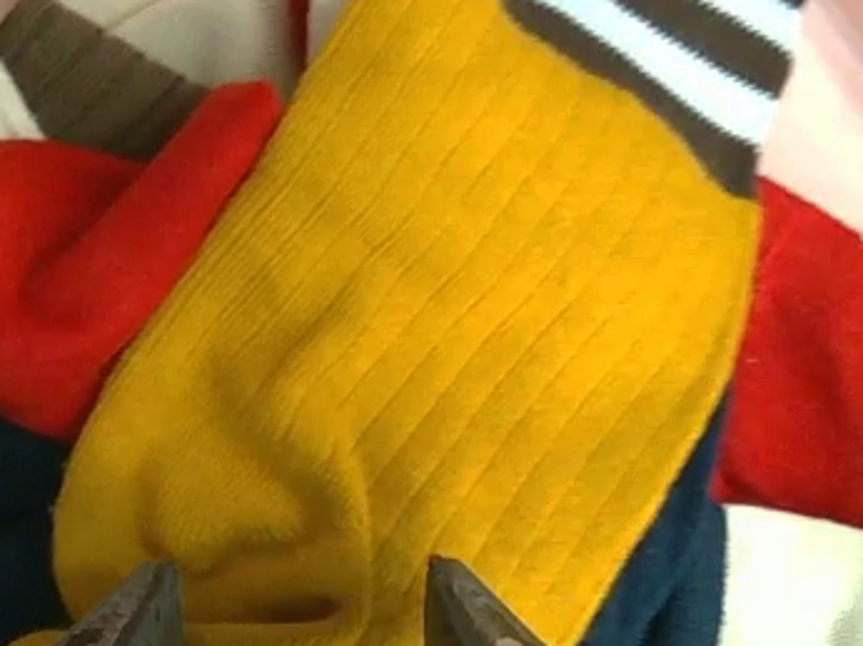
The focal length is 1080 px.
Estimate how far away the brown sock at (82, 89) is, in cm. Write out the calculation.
Physical span ≈ 1.7 cm
Edges: (54, 138), (113, 39)
Span in pixels = √((113 − 54)² + (138 − 39)²) = 115 px
Distance = focal length × physical span ÷ span in pixels = 1080 × 1.7 ÷ 115 = 16.0 cm
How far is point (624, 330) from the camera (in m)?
0.164
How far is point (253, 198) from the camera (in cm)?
14.7
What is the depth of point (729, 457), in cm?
19.0
